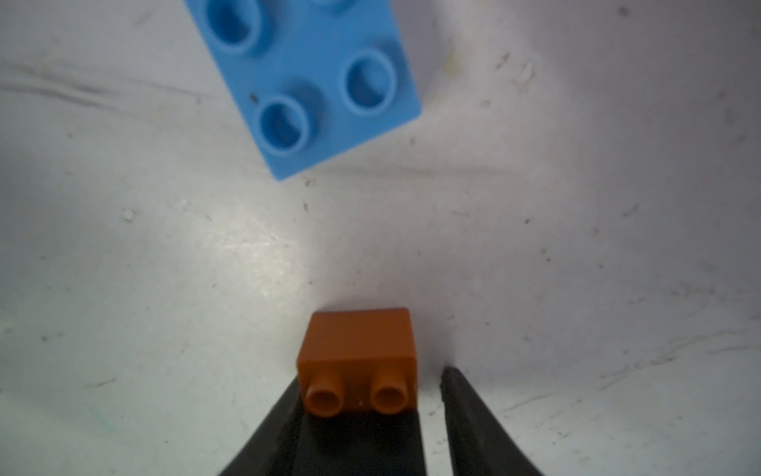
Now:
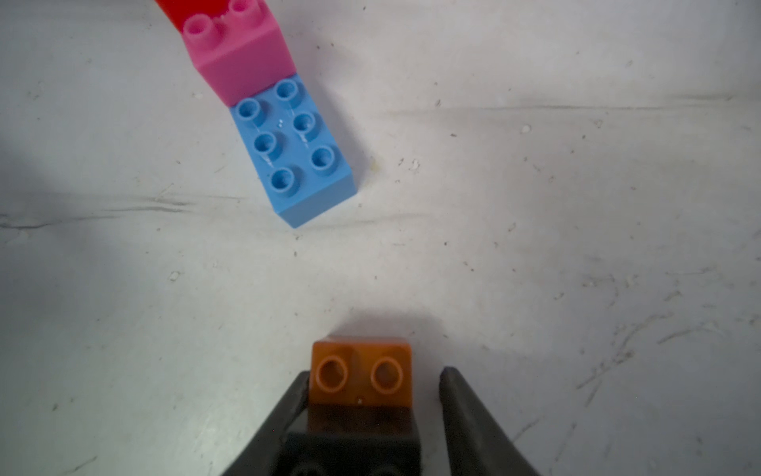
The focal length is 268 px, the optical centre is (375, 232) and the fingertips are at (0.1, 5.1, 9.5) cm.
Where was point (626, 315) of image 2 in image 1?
[697, 326]
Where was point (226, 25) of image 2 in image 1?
out of view
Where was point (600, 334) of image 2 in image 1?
[655, 340]
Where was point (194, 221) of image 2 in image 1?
[128, 129]
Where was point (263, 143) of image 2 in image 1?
[232, 11]
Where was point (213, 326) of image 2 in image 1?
[204, 283]
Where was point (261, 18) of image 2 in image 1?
out of view
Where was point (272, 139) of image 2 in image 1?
[250, 4]
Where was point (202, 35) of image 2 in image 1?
out of view
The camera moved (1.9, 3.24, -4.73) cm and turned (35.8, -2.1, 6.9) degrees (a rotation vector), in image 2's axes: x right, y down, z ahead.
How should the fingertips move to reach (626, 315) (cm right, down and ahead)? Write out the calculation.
In image 1: (697, 326)
Lens distortion: small
With the camera's turn undone = (697, 326) rotated by (-35.8, 2.1, -6.9) degrees = (947, 547)
Disparity in x = 947 - 626 = 321 px
Pixels from centre = 947 - 375 = 572 px
Depth = (focal length * move right - pixels from centre * move ahead) / disparity = (268 * 1.9 - 572 * (-4.73)) / 321 = (509.2 - (-2705.56)) / 321 = 3214.76 / 321 = 10.0 cm
Right of the camera ≈ 9.4 cm
Down from the camera ≈ 2.9 cm
Offset = (right, down, depth) - fingertips = (9.4, 2.9, 10.0) - (0.1, 5.1, 9.5) = (9.3, -2.2, 0.5) cm
Between the fingers? no
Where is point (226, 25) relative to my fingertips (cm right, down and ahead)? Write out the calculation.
In image 1: out of view, so can't triangulate
Depth ≈ 9.0 cm
Right of the camera ≈ -5.0 cm
Down from the camera ≈ -6.5 cm
Offset = (right, down, depth) - fingertips = (-5.0, -6.5, 9.0) - (0.1, 5.1, 9.5) = (-5.1, -11.6, -0.5) cm
Between the fingers? no
